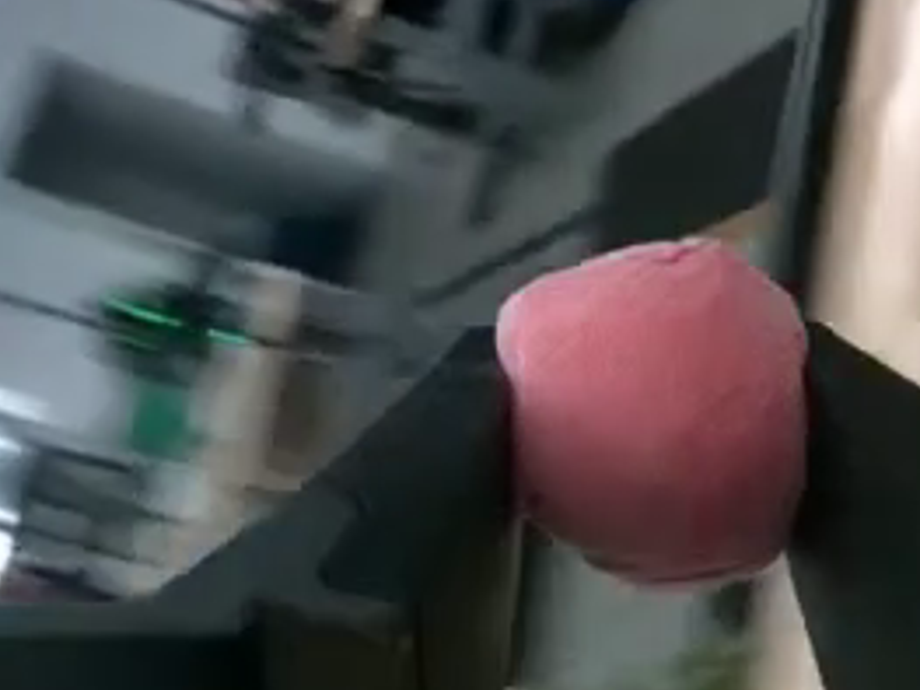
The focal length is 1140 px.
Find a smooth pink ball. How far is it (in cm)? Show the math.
Location: (652, 337)
Endpoints: (650, 246), (650, 583)
Size in the image = 583 - 246 = 337 px
True size ≈ 2.8 cm
Depth = focal length × true size / size in the image = 1140 × 2.8 / 337 = 9.5 cm
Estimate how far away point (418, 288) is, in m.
3.752
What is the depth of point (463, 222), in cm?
380.2
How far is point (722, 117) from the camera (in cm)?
279.8
